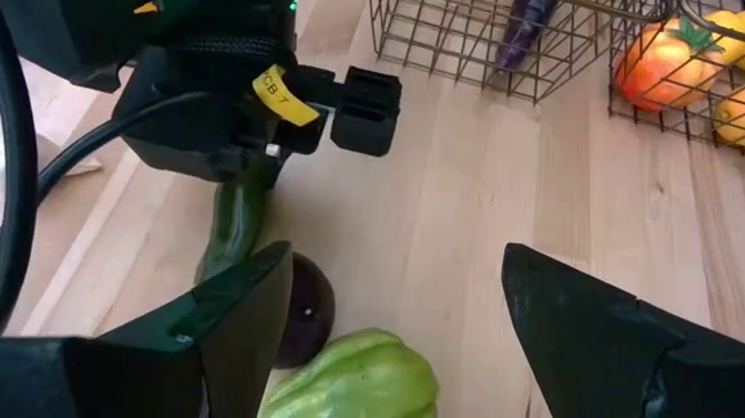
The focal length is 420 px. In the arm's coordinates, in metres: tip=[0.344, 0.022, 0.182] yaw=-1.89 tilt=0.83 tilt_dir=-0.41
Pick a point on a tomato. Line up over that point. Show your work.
Tomato: pixel (663, 64)
Going straight down, the gripper lands at: (347, 340)
Gap right in the picture ≈ 0.260 m
Gap up in the picture ≈ 0.216 m
Picture right, in the arm's axes = (cos(yaw), sin(yaw)) = (cos(-1.89), sin(-1.89)) = (-0.314, -0.949)
Picture up, in the arm's axes = (-sin(yaw), cos(yaw)) = (0.949, -0.314)
Move = gap right × picture right + gap up × picture up = 0.260 × (-0.314, -0.949) + 0.216 × (0.949, -0.314) = (0.123, -0.315) m
Goal = tip + move = (0.344, 0.022) + (0.123, -0.315) = (0.467, -0.293) m
Length of the move = √(0.123² + (-0.315)²) = 0.338 m
Lined up to begin with (within 0.02 m)? 0.338 ≥ 0.02, so no
